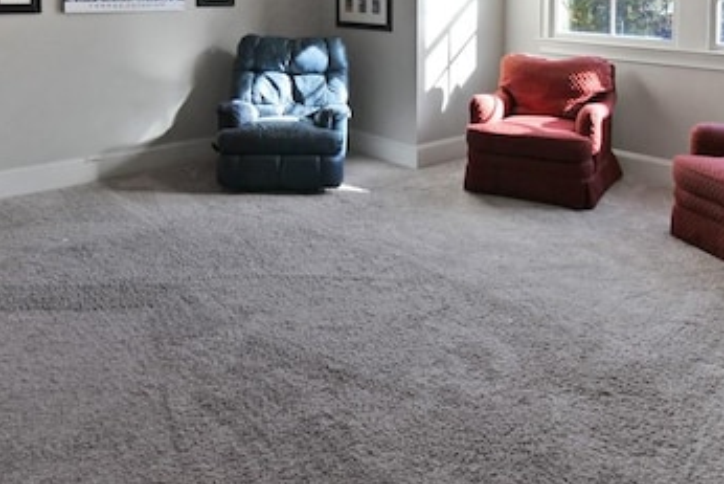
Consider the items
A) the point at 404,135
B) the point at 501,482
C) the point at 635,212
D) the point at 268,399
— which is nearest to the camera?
the point at 501,482

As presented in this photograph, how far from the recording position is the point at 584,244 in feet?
16.0

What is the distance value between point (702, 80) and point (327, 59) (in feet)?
7.71

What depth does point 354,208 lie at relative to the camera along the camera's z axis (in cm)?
552

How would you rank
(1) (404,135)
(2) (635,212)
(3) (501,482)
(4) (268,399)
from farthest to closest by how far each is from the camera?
(1) (404,135) → (2) (635,212) → (4) (268,399) → (3) (501,482)

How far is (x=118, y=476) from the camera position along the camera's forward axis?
2.68 meters

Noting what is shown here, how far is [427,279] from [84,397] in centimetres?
168

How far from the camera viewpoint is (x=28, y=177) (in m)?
5.76

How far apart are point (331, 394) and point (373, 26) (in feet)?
13.1

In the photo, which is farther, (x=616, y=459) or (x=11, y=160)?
(x=11, y=160)

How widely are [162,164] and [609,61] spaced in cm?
297

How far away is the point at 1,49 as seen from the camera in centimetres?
547

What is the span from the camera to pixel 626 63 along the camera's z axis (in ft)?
20.7

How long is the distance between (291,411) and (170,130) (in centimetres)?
376

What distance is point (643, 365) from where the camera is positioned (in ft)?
11.3

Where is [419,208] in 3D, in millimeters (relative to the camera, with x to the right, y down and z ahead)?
(321, -190, 5528)

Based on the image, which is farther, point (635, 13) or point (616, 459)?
point (635, 13)

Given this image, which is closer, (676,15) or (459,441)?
(459,441)

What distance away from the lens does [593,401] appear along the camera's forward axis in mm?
3164

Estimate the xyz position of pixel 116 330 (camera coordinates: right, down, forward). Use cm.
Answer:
(-93, 33, 372)

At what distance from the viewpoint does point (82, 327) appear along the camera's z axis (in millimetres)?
3738

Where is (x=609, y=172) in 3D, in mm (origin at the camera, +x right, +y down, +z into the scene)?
(1506, -424, 6028)

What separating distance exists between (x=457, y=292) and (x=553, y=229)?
116cm
